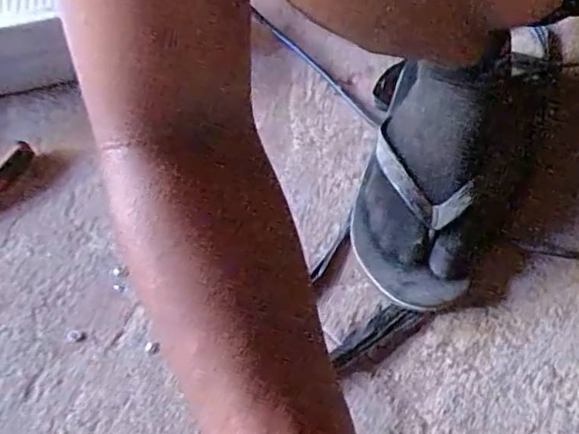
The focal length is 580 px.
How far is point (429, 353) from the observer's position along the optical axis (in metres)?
0.411

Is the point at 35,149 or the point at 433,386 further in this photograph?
the point at 35,149

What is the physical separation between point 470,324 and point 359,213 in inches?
4.72

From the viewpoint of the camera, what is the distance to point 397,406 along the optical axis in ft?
1.299

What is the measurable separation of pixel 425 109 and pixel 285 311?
0.241 meters

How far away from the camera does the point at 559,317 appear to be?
40.9cm

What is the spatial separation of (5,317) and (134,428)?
131 mm

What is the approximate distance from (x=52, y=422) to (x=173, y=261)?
0.722ft

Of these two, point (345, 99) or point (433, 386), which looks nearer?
point (433, 386)

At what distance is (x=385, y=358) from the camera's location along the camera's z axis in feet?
1.355

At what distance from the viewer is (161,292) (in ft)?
0.866

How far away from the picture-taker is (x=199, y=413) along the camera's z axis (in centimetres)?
25.8

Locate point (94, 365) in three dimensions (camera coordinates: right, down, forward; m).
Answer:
(-0.130, 0.103, 0.434)

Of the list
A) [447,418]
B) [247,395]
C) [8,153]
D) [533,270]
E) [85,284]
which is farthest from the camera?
[8,153]

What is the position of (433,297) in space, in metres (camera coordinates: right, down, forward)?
(0.107, 0.059, 0.414)

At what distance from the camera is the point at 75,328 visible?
45.2 centimetres

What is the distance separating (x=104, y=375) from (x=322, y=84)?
0.303 meters

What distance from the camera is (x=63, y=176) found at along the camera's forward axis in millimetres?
530

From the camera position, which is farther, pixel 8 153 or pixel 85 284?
pixel 8 153

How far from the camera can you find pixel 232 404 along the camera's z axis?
9.82 inches

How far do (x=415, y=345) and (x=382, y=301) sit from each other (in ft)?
0.135

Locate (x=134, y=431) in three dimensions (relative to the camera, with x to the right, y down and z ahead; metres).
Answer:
(-0.097, 0.140, 0.407)

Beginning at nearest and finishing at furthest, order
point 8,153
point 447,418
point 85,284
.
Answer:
point 447,418 < point 85,284 < point 8,153
